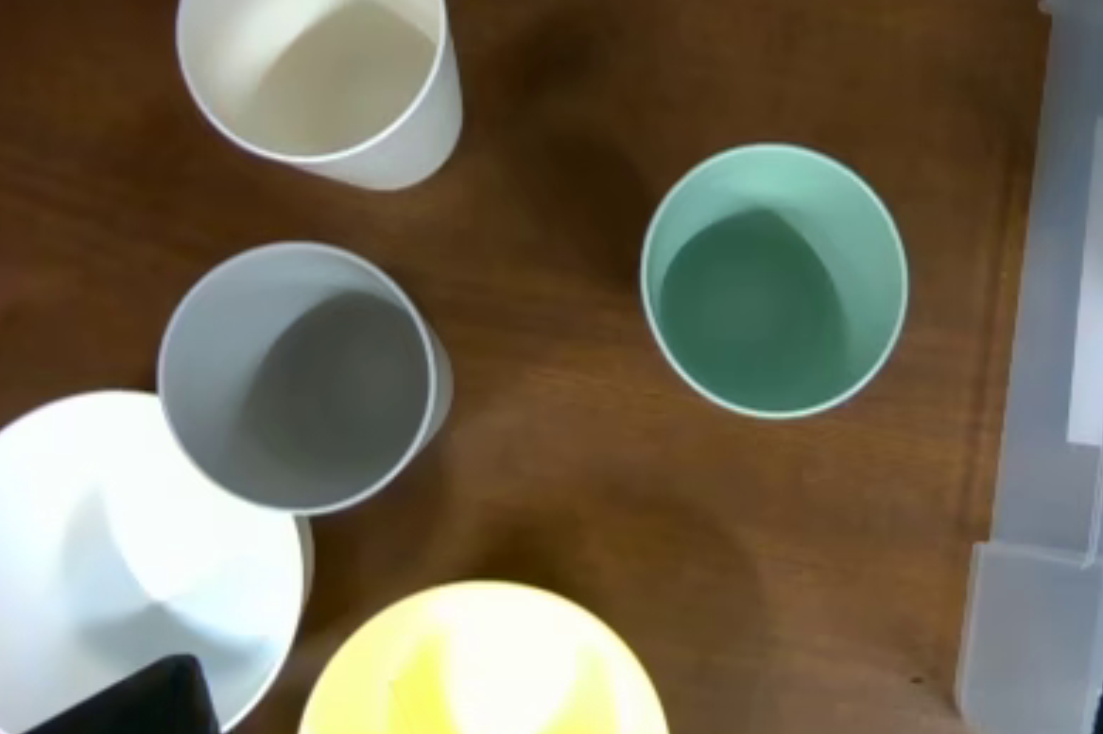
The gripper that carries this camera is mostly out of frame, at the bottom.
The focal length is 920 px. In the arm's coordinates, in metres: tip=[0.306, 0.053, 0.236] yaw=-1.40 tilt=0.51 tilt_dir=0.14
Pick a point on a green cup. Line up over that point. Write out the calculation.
Green cup: pixel (772, 276)
Where the gripper would land: (650, 505)
Gap right in the image ≈ 0.043 m
Gap up in the image ≈ 0.086 m
Image right, in the arm's axes = (cos(yaw), sin(yaw)) = (cos(-1.40), sin(-1.40)) = (0.170, -0.985)
Image up, in the arm's axes = (-sin(yaw), cos(yaw)) = (0.985, 0.170)
Move = gap right · image right + gap up · image up = 0.043 · (0.170, -0.985) + 0.086 · (0.985, 0.170) = (0.092, -0.028) m
Goal = tip + move = (0.306, 0.053) + (0.092, -0.028) = (0.398, 0.025) m
Length of the move = √(0.092² + (-0.028)²) = 0.096 m
Lined up before moving (within 0.02 m)? 0.096 ≥ 0.02, so no
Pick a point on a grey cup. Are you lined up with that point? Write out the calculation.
Grey cup: pixel (299, 375)
Where the gripper would land: (650, 505)
Gap right in the image ≈ -0.127 m
Gap up in the image ≈ 0.046 m
Image right, in the arm's axes = (cos(yaw), sin(yaw)) = (cos(-1.40), sin(-1.40)) = (0.170, -0.985)
Image up, in the arm's axes = (-sin(yaw), cos(yaw)) = (0.985, 0.170)
Move = gap right · image right + gap up · image up = -0.127 · (0.170, -0.985) + 0.046 · (0.985, 0.170) = (0.024, 0.133) m
Goal = tip + move = (0.306, 0.053) + (0.024, 0.133) = (0.330, 0.186) m
Length of the move = √(0.024² + 0.133²) = 0.135 m
Lined up (within 0.02 m)? 0.135 ≥ 0.02, so no
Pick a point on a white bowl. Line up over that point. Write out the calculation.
White bowl: pixel (103, 559)
Where the gripper would land: (650, 505)
Gap right in the image ≈ -0.199 m
Gap up in the image ≈ -0.022 m
Image right, in the arm's axes = (cos(yaw), sin(yaw)) = (cos(-1.40), sin(-1.40)) = (0.170, -0.985)
Image up, in the arm's axes = (-sin(yaw), cos(yaw)) = (0.985, 0.170)
Move = gap right · image right + gap up · image up = -0.199 · (0.170, -0.985) + (-0.022) · (0.985, 0.170) = (-0.056, 0.192) m
Goal = tip + move = (0.306, 0.053) + (-0.056, 0.192) = (0.250, 0.245) m
Length of the move = √((-0.056)² + 0.192²) = 0.200 m
Lined up before moving (within 0.02 m)? 0.200 ≥ 0.02, so no
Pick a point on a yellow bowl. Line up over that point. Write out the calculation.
Yellow bowl: pixel (480, 732)
Where the gripper would land: (650, 505)
Gap right in the image ≈ -0.061 m
Gap up in the image ≈ -0.083 m
Image right, in the arm's axes = (cos(yaw), sin(yaw)) = (cos(-1.40), sin(-1.40)) = (0.170, -0.985)
Image up, in the arm's axes = (-sin(yaw), cos(yaw)) = (0.985, 0.170)
Move = gap right · image right + gap up · image up = -0.061 · (0.170, -0.985) + (-0.083) · (0.985, 0.170) = (-0.092, 0.046) m
Goal = tip + move = (0.306, 0.053) + (-0.092, 0.046) = (0.214, 0.099) m
Length of the move = √((-0.092)² + 0.046²) = 0.103 m
Lined up before moving (within 0.02 m)? 0.103 ≥ 0.02, so no
